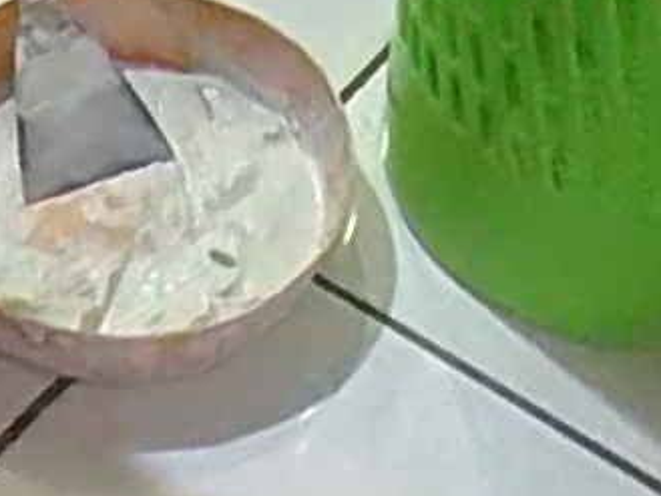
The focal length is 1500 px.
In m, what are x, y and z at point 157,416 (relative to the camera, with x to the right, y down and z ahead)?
(-0.071, 0.069, 0.617)

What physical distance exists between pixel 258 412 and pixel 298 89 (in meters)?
0.14

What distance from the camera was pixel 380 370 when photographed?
0.62m

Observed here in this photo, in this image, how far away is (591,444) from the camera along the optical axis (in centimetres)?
61.1

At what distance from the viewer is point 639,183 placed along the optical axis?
55.6cm

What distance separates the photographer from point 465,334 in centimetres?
63.8

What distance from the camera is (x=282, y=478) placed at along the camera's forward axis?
58.5 centimetres

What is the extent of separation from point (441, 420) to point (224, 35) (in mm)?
206

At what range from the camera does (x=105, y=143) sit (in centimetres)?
66.8

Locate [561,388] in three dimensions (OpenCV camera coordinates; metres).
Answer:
(0.094, 0.057, 0.624)

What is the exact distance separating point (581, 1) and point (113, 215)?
23.5cm

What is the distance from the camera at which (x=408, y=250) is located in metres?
0.66

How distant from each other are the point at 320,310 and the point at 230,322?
69 mm

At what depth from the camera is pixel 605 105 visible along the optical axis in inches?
21.12

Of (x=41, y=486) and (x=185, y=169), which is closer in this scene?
(x=41, y=486)

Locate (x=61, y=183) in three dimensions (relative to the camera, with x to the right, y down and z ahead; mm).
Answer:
(-119, -28, 658)

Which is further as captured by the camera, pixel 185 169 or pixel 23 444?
pixel 185 169

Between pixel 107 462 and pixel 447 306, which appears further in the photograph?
pixel 447 306

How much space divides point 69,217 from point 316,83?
12.3 centimetres

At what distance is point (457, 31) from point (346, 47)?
0.22 metres

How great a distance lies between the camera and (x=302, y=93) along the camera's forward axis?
66.4 cm
